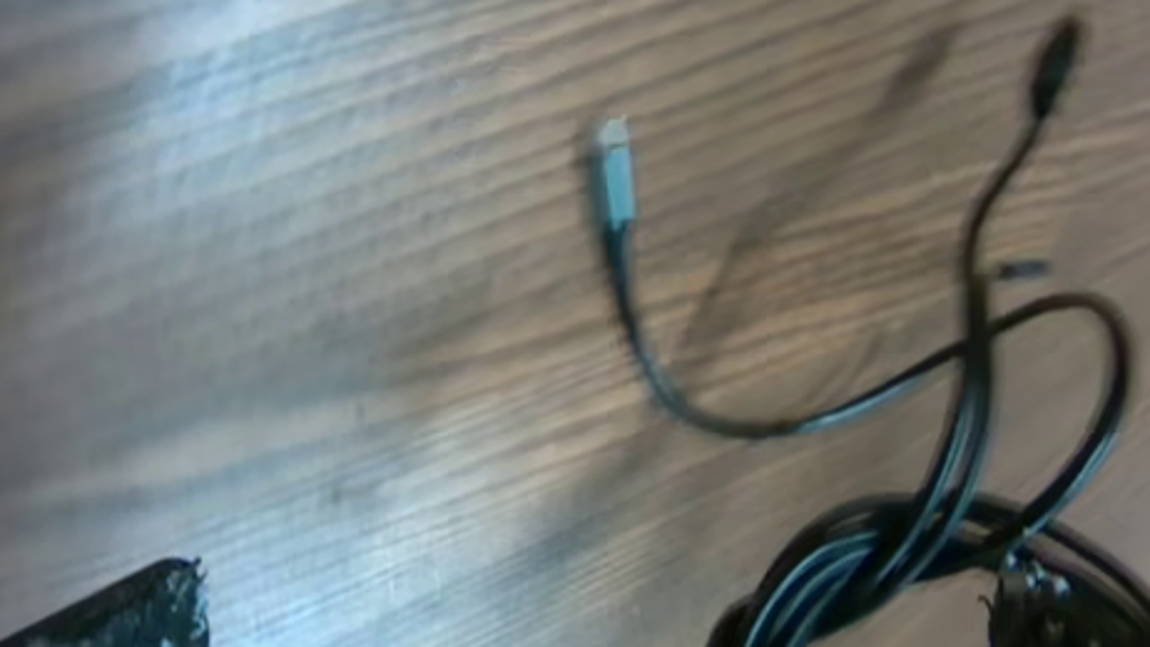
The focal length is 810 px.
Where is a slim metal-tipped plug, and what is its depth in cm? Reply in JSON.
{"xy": [611, 140], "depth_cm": 23.0}
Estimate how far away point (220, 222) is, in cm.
18.2
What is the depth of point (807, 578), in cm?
18.7
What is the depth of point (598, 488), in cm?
25.9
